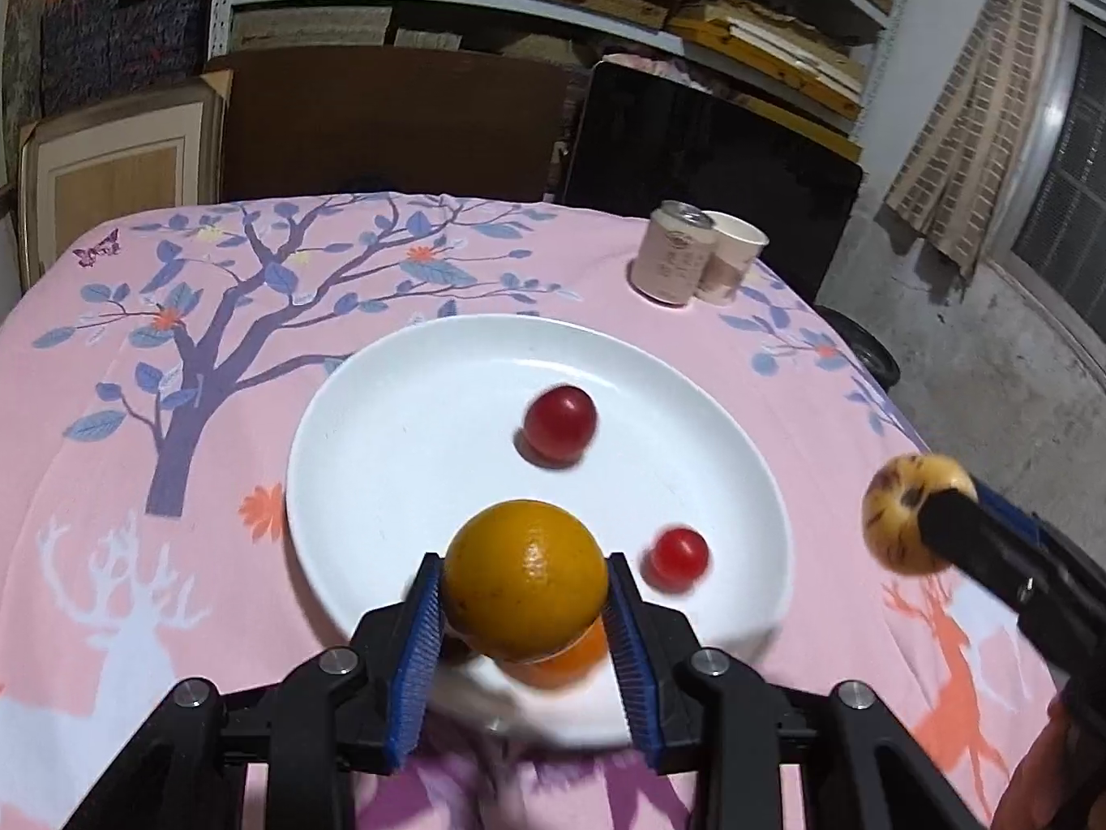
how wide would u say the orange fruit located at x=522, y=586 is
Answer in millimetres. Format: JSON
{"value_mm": 35}

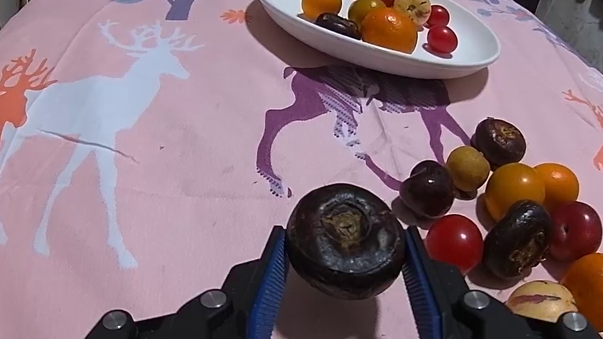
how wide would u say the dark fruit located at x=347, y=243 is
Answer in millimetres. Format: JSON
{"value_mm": 41}

